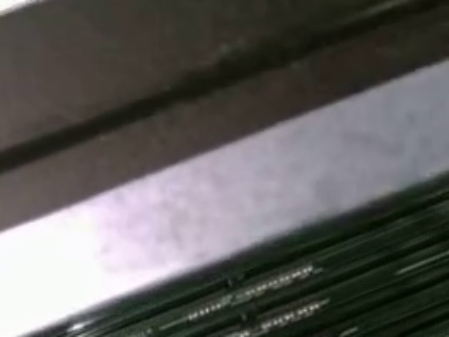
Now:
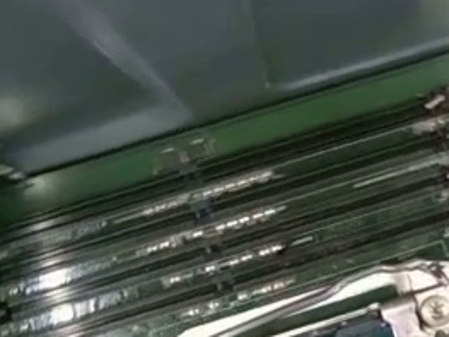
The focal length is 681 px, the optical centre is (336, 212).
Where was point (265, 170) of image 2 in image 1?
[306, 265]
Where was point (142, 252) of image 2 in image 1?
out of view
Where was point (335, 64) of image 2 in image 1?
hidden
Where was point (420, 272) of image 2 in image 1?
out of view
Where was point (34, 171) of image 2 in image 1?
hidden
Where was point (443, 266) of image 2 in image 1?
out of view
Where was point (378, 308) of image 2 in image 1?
out of view
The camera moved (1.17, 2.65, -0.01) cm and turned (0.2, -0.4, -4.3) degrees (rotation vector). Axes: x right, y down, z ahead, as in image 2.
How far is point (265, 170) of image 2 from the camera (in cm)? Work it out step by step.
Match in image 1: (306, 265)
Lens distortion: small
Corrected for the turn = (306, 265) rotated by (-0.2, 0.4, 4.3) degrees = (307, 265)
Disparity in y = 265 − 170 = 95 px
Pixels from centre = 265 − 212 = 53 px
Depth = (focal length × move down − pixels from centre × move ahead) ÷ disparity = (681 × 2.65 − 53 × (-0.01)) ÷ 95 = (1804.65 − (-0.53)) ÷ 95 = 1805.18 ÷ 95 = 19.0 cm
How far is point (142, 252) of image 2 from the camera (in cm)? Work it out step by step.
Match in image 1: out of view, so can't triangulate
Estimated depth ≈ 18.7 cm
